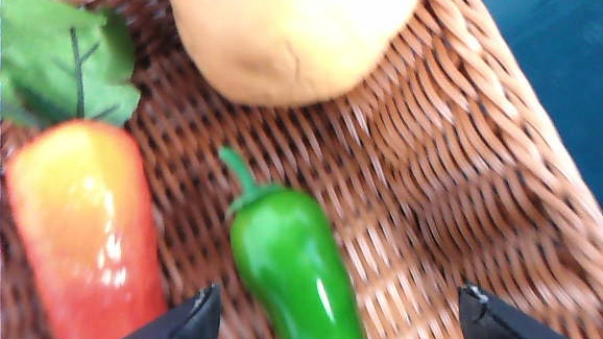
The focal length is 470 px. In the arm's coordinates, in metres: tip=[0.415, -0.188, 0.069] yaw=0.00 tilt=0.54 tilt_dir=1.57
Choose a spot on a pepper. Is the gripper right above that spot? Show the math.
Pepper: at (304, 318)
Where the gripper would land: (341, 298)
Error right in the picture ~ -0.012 m
Error up in the picture ~ -0.006 m
Picture right, in the arm's axes = (cos(yaw), sin(yaw)) = (cos(0.00), sin(0.00)) = (1.000, 0.000)
Picture up, in the arm's axes = (-sin(yaw), cos(yaw)) = (0.000, 1.000)
Move = error right * picture right + error up * picture up = -0.012 * (1.000, 0.000) + (-0.006) * (0.000, 1.000) = (-0.012, -0.006) m
New position = tip + move = (0.415, -0.188) + (-0.012, -0.006) = (0.403, -0.194) m
Length of the move = sqrt((-0.012)**2 + (-0.006)**2) = 0.013 m
Lined up (within 0.02 m)? 0.013 < 0.02, so yes
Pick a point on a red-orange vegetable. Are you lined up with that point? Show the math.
Red-orange vegetable: at (85, 236)
Where the gripper would land: (341, 298)
Error right in the picture ~ -0.075 m
Error up in the picture ~ 0.019 m
Picture right, in the arm's axes = (cos(yaw), sin(yaw)) = (cos(0.00), sin(0.00)) = (1.000, 0.000)
Picture up, in the arm's axes = (-sin(yaw), cos(yaw)) = (0.000, 1.000)
Move = error right * picture right + error up * picture up = -0.075 * (1.000, 0.000) + 0.019 * (0.000, 1.000) = (-0.075, 0.019) m
New position = tip + move = (0.415, -0.188) + (-0.075, 0.019) = (0.340, -0.169) m
Length of the move = sqrt((-0.075)**2 + 0.019**2) = 0.077 m
Lined up (within 0.02 m)? 0.077 >= 0.02, so no
